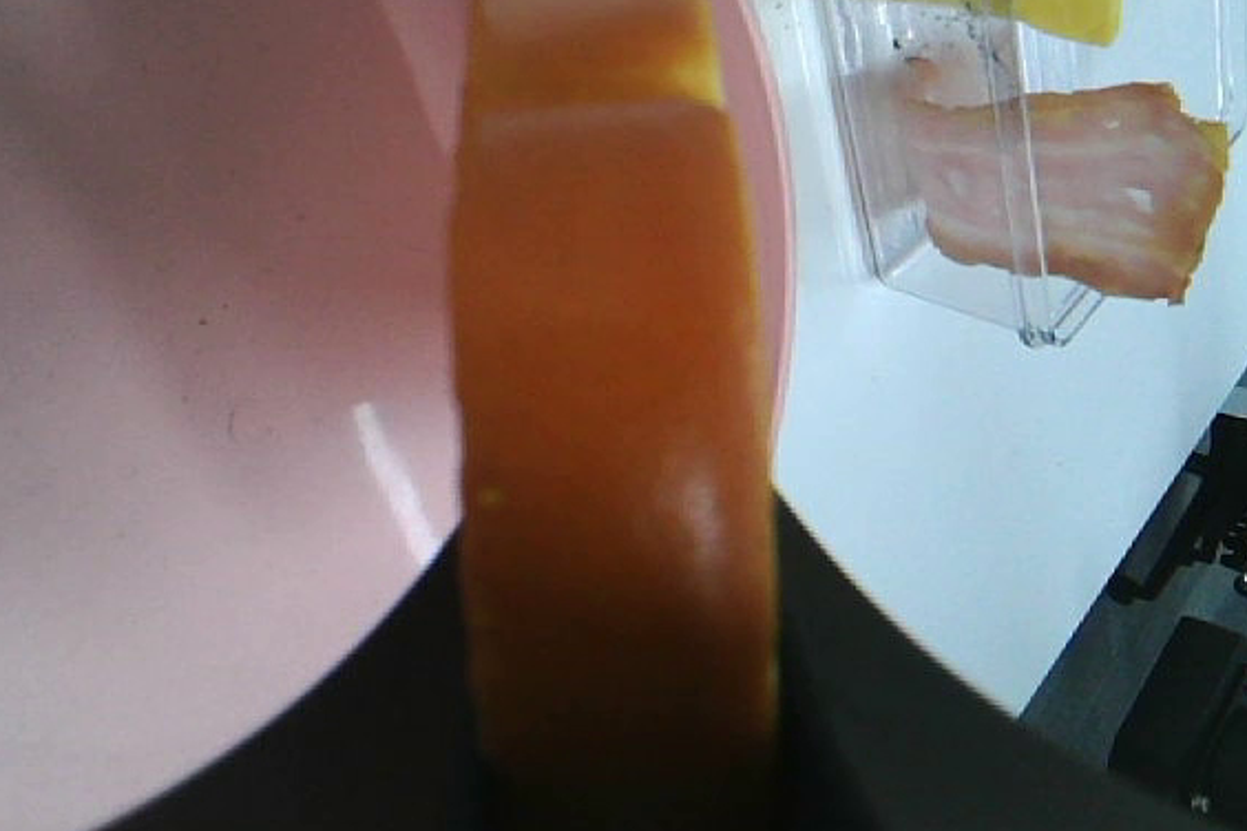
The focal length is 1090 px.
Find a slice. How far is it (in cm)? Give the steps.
Pixel: (606, 328)
Opposite edges: (453, 321), (756, 310)
Span in pixels = √((756 - 453)² + (321 - 310)²) = 303 px
Real span ≈ 1.8 cm
Depth = focal length × real span / span in pixels = 1090 × 1.8 / 303 = 6.5 cm
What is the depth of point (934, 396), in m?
0.33
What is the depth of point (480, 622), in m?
0.07
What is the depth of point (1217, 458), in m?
2.36
